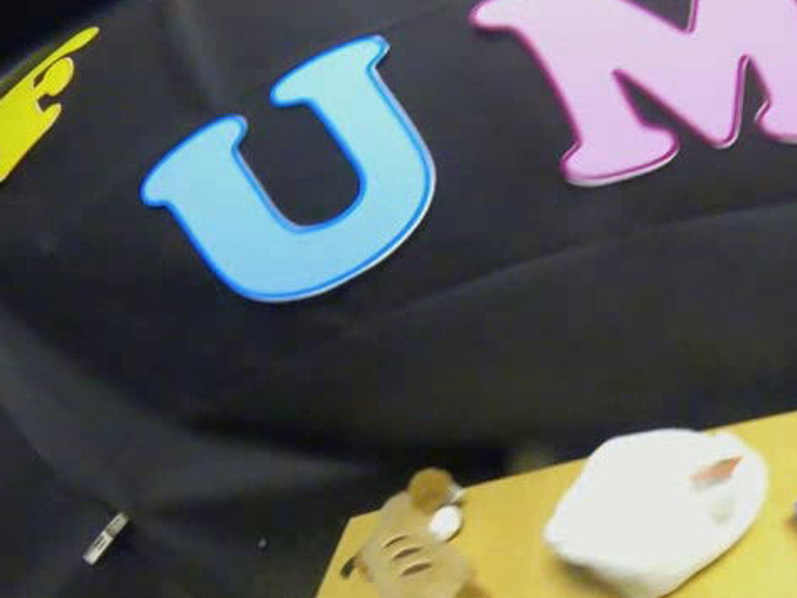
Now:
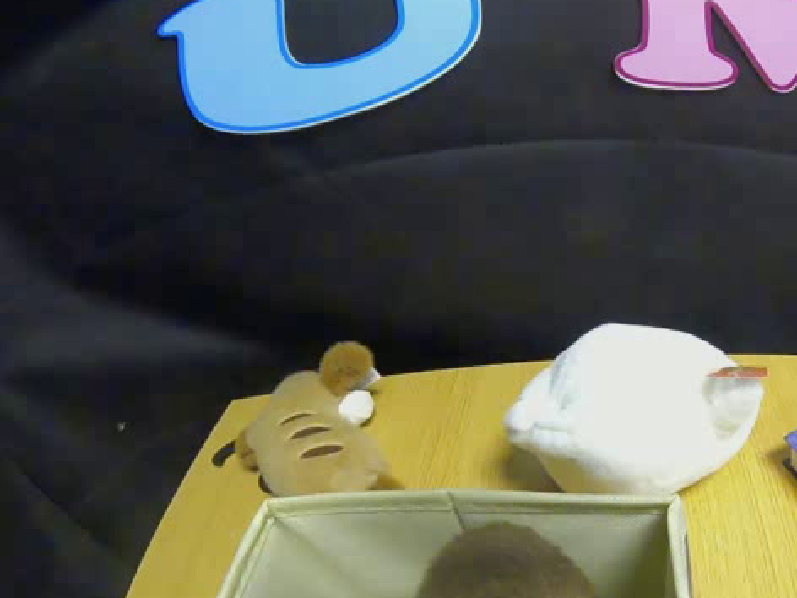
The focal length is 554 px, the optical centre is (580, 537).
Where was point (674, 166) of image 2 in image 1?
[654, 255]
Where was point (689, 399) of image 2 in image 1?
[680, 499]
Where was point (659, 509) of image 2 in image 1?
out of view
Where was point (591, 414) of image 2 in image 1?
[596, 524]
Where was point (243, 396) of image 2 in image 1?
[360, 512]
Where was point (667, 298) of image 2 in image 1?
[694, 375]
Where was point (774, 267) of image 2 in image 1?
[783, 324]
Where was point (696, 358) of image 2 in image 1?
[683, 461]
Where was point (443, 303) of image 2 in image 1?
[503, 415]
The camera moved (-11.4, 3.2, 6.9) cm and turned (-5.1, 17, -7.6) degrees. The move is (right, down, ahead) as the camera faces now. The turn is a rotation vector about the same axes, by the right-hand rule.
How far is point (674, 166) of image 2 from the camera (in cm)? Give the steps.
In image 1: (654, 255)
Lens distortion: too large to triangulate
Depth: about 41.7 cm
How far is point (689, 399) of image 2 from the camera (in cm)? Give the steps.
In image 1: (680, 499)
Lens distortion: too large to triangulate
Depth: about 34.0 cm
